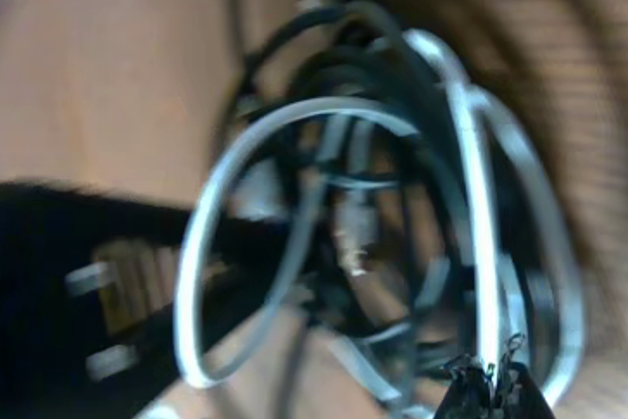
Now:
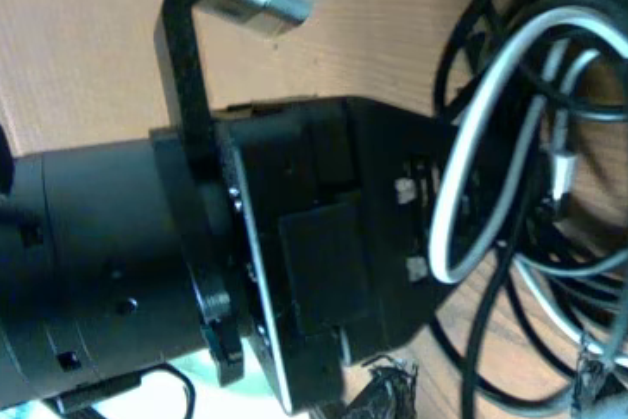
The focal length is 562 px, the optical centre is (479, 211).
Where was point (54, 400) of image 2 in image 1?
out of view
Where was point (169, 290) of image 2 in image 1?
out of view
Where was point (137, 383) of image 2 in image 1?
out of view
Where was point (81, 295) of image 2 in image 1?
out of view
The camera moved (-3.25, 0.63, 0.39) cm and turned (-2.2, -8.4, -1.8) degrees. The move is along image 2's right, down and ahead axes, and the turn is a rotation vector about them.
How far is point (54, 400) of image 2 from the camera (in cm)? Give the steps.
Match in image 1: out of view, so can't triangulate
Depth by eye ≈ 12.2 cm
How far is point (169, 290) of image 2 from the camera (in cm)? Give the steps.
Match in image 1: out of view, so can't triangulate
Depth by eye ≈ 11.9 cm
